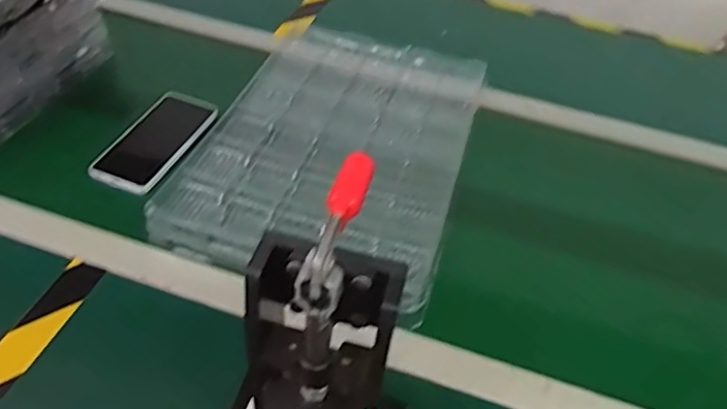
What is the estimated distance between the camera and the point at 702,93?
1.056 m

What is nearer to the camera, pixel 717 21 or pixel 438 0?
pixel 438 0

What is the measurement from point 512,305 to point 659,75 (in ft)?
1.785

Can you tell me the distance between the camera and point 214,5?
1120 millimetres

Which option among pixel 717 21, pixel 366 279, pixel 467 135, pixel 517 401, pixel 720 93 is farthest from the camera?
pixel 717 21

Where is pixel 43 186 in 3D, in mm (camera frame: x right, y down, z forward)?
(-392, -22, 719)

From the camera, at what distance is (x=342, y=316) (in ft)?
1.273

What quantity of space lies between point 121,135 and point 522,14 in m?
0.747

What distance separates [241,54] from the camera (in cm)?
93.1

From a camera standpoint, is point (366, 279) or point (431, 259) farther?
point (431, 259)

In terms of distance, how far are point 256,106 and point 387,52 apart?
0.221 metres

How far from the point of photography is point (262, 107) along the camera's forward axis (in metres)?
0.778

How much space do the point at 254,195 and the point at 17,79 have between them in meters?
0.328

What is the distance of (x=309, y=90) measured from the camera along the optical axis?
0.793m

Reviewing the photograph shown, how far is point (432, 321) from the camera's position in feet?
2.693

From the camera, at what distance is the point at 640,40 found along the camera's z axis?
1.068 metres

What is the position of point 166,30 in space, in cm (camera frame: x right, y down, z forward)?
(-29.2, -25.8, 87.1)

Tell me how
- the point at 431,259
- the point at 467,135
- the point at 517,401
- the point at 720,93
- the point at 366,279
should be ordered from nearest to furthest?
the point at 366,279 → the point at 517,401 → the point at 431,259 → the point at 467,135 → the point at 720,93

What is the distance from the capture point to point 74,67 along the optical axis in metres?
0.786

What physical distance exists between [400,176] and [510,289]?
0.277m

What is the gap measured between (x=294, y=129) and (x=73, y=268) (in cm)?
30.6

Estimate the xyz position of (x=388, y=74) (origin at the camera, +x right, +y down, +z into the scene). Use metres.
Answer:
(0.036, -0.187, 0.845)

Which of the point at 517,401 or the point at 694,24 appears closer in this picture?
the point at 517,401
